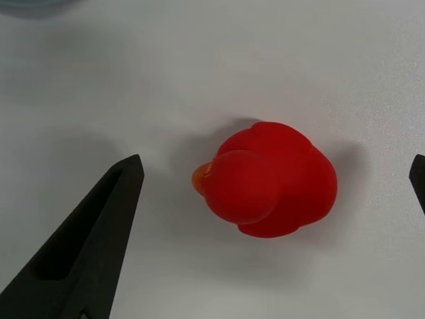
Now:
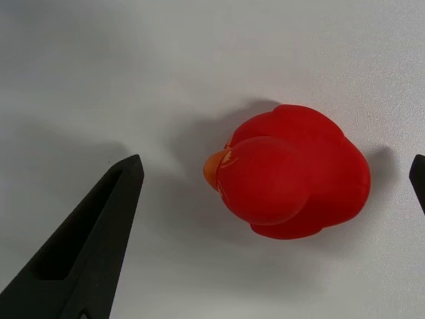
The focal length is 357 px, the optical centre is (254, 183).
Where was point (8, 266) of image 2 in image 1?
hidden
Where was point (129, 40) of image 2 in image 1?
[128, 69]
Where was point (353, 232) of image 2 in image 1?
[335, 228]
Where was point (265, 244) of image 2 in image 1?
[256, 243]
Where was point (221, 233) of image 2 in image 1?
[215, 234]
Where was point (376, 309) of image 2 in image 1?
[362, 301]
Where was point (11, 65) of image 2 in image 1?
[33, 97]
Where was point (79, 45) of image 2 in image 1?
[87, 76]
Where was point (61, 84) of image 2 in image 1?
[74, 110]
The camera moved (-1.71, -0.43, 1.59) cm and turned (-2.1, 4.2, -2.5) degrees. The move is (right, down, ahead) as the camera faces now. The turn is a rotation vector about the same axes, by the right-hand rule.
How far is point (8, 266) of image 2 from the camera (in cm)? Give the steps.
Match in image 1: hidden, so can't triangulate
Depth ≈ 15.4 cm
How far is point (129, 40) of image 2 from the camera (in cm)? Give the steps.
Match in image 1: (128, 69)
Lens distortion: small
With the camera's turn undone = (128, 69) rotated by (2.1, -4.2, 2.5) degrees = (102, 45)
Disparity in x = 102 − 129 = -27 px
Pixels from centre = 102 − 254 = -152 px
Depth = (focal length × move right − pixels from centre × move ahead) ÷ disparity = (357 × (-1.71) − (-152) × 1.59) ÷ (-27) = (-610.47 − (-241.68)) ÷ (-27) = -368.79 ÷ (-27) = 13.7 cm
